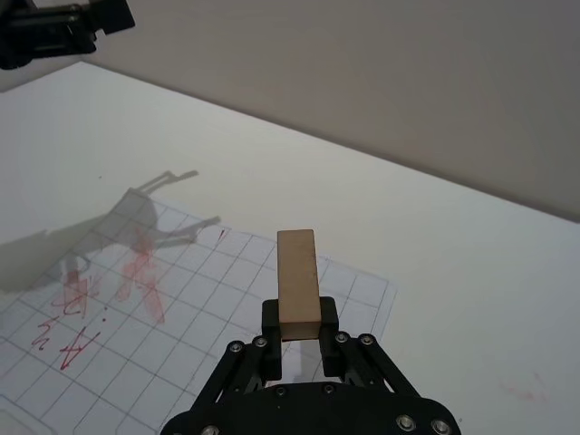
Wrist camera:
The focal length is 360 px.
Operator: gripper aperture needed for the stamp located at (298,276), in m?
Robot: 0.018 m.
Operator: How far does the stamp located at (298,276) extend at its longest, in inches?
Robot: 2.0 in.
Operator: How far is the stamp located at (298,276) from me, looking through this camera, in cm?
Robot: 16.2 cm.
